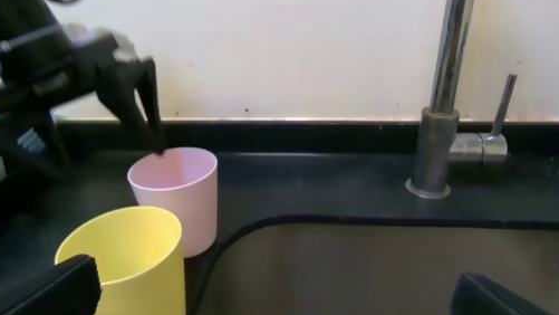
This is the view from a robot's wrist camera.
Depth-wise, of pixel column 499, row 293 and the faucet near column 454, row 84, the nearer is pixel column 499, row 293.
